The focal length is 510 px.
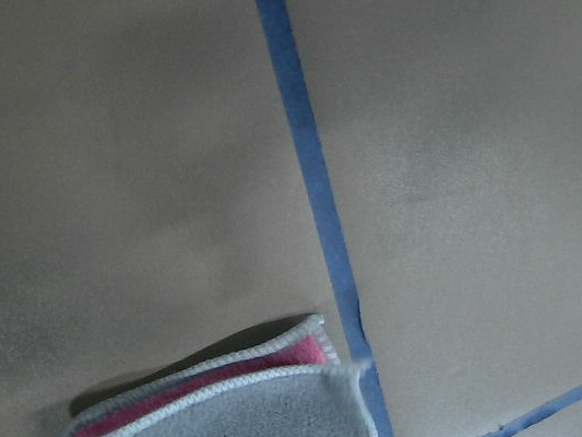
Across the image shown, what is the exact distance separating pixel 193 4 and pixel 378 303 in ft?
0.465

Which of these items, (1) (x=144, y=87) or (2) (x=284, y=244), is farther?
(2) (x=284, y=244)

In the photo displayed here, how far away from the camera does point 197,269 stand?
7.73 inches

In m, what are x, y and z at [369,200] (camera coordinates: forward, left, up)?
(0.211, -0.032, 0.007)

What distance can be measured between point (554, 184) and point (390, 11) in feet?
0.376

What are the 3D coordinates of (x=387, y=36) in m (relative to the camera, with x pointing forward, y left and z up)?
(0.194, -0.036, 0.069)

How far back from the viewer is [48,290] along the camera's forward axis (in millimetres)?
182

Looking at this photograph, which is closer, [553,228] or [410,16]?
[410,16]

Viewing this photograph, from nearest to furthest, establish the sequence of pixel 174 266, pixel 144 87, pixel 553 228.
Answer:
pixel 144 87 → pixel 174 266 → pixel 553 228

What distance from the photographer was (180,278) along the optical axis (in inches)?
7.69

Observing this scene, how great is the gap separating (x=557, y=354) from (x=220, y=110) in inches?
8.56

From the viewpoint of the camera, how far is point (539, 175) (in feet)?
0.767

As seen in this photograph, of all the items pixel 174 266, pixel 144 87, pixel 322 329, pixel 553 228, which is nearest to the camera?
pixel 144 87

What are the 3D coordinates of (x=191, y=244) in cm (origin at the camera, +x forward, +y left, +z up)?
(19.3, 3.8, -1.0)

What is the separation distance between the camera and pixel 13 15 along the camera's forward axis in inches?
6.13

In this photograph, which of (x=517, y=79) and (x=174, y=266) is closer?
(x=174, y=266)

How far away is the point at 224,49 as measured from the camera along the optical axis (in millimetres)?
177

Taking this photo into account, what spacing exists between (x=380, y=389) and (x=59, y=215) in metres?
0.161

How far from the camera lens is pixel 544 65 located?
21.8 cm

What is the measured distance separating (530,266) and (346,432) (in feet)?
0.387

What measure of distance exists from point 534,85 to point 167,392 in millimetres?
200

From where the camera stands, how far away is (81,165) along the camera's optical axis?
17.4 centimetres

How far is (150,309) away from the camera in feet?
0.640
